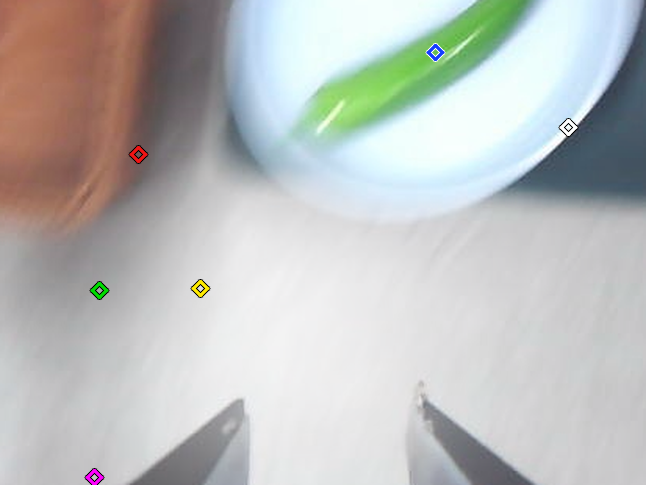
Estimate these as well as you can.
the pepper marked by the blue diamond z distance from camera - 33.8 cm
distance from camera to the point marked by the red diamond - 42.7 cm
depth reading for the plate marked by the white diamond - 31.5 cm
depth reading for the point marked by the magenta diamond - 42.2 cm
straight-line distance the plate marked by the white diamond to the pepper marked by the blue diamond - 7.1 cm
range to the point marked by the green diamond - 44.0 cm
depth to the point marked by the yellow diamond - 41.0 cm
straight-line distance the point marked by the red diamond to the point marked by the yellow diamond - 9.0 cm
